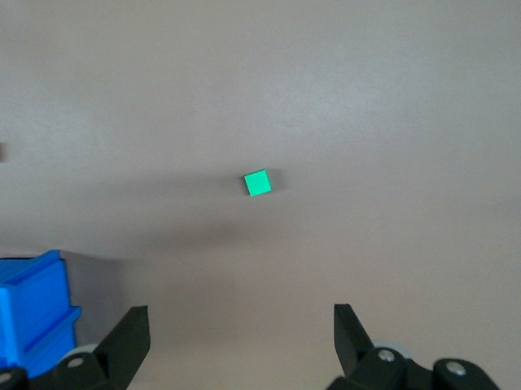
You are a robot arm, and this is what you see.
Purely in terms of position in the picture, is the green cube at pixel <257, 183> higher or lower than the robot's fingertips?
Higher.
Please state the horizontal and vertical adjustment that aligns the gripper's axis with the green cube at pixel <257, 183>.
Right 0.6 cm, up 4.0 cm.
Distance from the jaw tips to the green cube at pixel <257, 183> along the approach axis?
36.0 cm.
